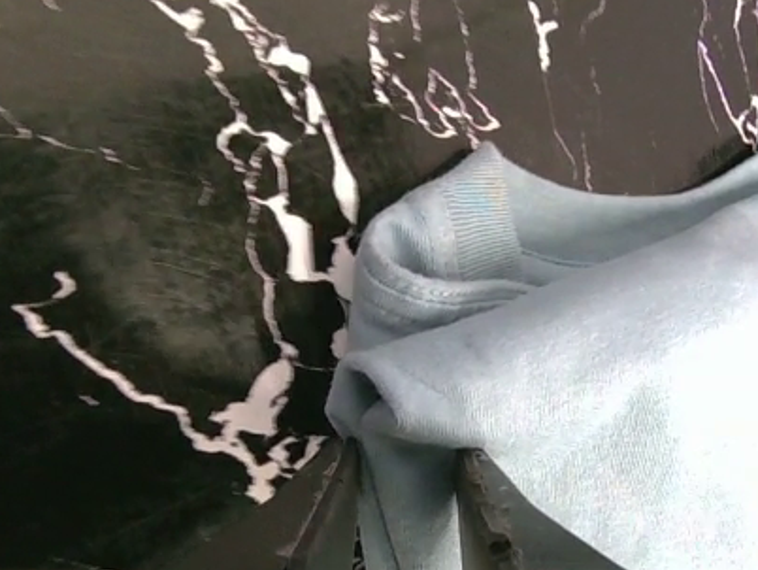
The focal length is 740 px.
(1) What is the separation between the fingertips and the fabric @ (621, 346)?
[A] 3.3 centimeters
[B] 5.7 centimeters
Solution: B
